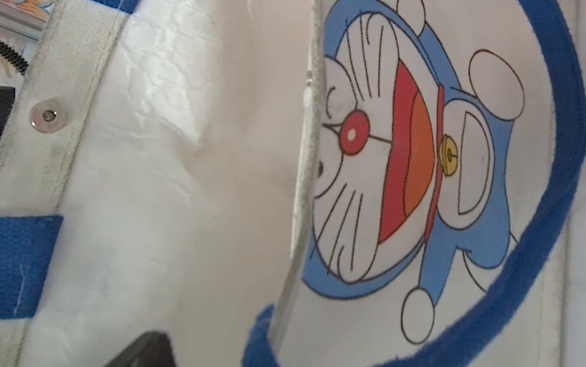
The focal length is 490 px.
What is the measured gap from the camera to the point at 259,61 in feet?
1.000

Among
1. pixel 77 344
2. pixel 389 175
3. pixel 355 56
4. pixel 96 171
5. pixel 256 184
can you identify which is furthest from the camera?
pixel 256 184

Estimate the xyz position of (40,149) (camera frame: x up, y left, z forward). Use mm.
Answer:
(18, 114, 260)

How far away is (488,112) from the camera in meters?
0.261

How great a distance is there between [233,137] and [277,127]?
0.033 metres

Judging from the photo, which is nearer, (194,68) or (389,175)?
(389,175)

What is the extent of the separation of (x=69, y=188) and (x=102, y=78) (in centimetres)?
5.4

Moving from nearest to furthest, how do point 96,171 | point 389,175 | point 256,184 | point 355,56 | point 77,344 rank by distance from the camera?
1. point 355,56
2. point 389,175
3. point 77,344
4. point 96,171
5. point 256,184

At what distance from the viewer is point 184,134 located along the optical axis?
292 mm

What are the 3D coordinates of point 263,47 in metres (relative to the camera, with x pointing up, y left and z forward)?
(0.079, 0.017, 0.304)

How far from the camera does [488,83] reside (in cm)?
26.0

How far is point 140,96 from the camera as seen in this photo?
283 millimetres

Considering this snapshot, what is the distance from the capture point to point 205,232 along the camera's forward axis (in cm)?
27.9

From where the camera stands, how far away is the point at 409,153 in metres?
0.218

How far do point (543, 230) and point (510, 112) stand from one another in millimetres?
92

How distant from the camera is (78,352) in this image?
0.246 metres

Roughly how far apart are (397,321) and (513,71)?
0.504ft

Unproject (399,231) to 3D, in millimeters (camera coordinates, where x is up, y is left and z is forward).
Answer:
(-20, -49, 223)

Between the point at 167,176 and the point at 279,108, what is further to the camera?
the point at 279,108

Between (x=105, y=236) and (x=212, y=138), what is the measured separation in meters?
0.072

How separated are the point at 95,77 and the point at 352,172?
0.503ft

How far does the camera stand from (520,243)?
201mm
